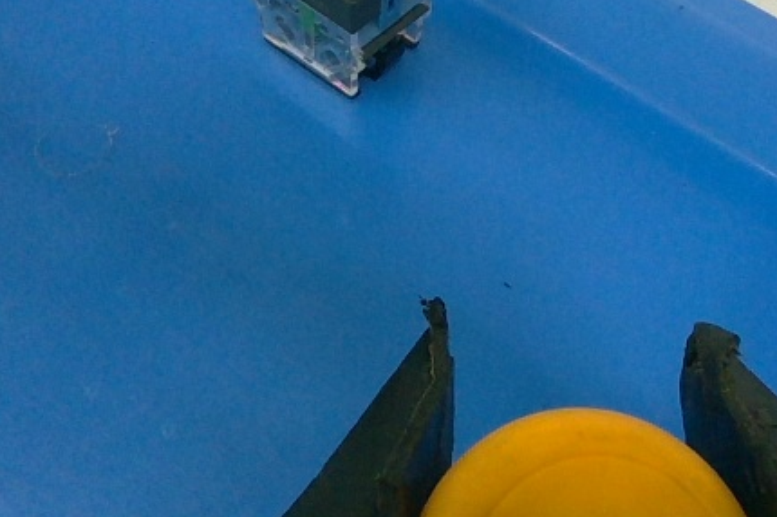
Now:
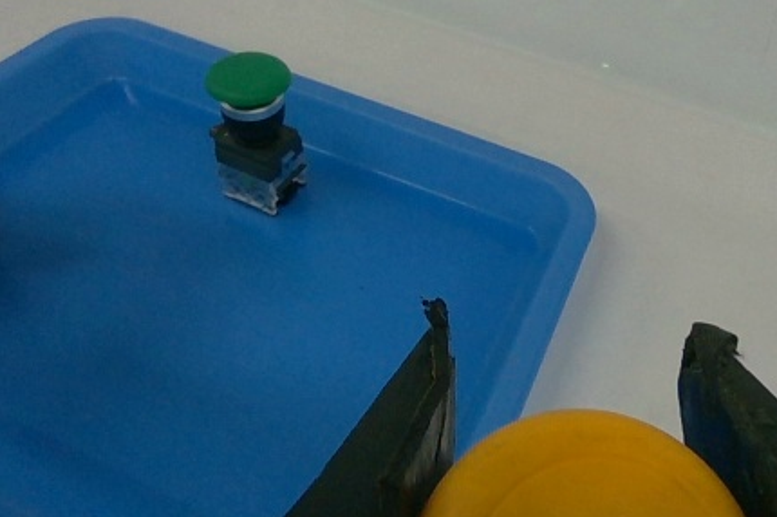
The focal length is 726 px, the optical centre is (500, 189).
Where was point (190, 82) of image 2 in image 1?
out of view
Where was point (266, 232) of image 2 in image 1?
[332, 127]
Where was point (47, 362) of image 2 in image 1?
out of view
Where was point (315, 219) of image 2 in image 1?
[429, 120]
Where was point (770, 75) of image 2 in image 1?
out of view
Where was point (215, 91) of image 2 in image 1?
out of view
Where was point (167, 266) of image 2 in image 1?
[127, 168]
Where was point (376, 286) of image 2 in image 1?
[534, 287]
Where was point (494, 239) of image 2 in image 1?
[766, 223]
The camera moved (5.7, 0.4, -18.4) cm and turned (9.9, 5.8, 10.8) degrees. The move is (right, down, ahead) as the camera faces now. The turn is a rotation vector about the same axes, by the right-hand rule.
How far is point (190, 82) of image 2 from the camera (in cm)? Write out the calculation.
In image 1: out of view, so can't triangulate
Estimated depth ~ 41.6 cm
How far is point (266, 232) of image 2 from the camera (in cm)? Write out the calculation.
In image 1: (332, 127)
Lens distortion: small
Without the rotation = (332, 127) rotated by (-9.9, -5.8, -10.8) degrees = (255, 293)
Parallax in y = 293 - 232 = 61 px
Pixels from centre = 293 - 189 = 104 px
Depth = (focal length * move down - pixels from centre * move ahead) / parallax = (726 * 0.4 - 104 * (-18.4)) / 61 = (290.4 - (-1913.6)) / 61 = 2204 / 61 = 36.1 cm
